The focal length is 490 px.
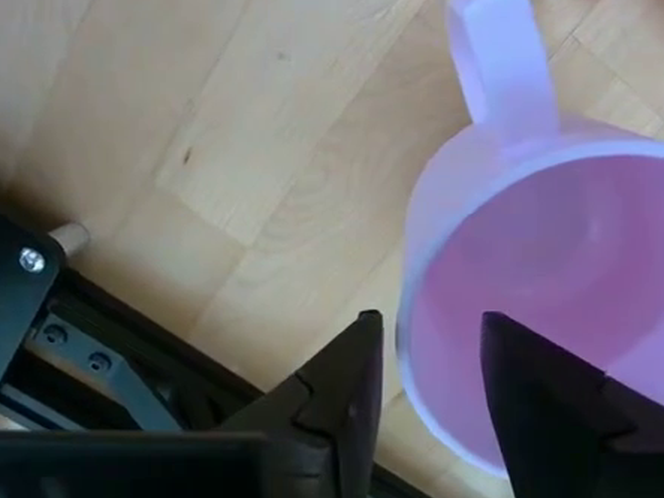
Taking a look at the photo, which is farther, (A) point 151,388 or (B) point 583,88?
(A) point 151,388

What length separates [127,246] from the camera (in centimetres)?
21.8

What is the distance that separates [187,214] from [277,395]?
15.4cm

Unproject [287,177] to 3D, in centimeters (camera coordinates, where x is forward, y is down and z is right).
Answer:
(19.9, -2.9, -1.8)

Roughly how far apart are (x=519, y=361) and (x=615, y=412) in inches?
0.76

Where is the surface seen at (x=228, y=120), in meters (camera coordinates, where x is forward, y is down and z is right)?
(0.193, -0.050, -0.040)

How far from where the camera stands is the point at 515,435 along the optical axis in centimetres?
8.0

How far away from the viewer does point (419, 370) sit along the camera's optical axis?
0.108m

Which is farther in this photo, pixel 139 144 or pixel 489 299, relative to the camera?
pixel 139 144

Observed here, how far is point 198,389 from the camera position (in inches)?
8.70

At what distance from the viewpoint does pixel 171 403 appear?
8.36 inches

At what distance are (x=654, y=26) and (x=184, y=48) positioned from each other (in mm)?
170

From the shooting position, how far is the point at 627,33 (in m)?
0.164

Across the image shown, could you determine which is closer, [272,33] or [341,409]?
[341,409]

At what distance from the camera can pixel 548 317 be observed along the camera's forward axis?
16.0 cm

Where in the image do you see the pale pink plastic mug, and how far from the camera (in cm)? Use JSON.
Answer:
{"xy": [606, 298], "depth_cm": 14.8}

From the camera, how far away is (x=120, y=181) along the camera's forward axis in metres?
0.207

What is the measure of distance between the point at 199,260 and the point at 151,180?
0.128ft
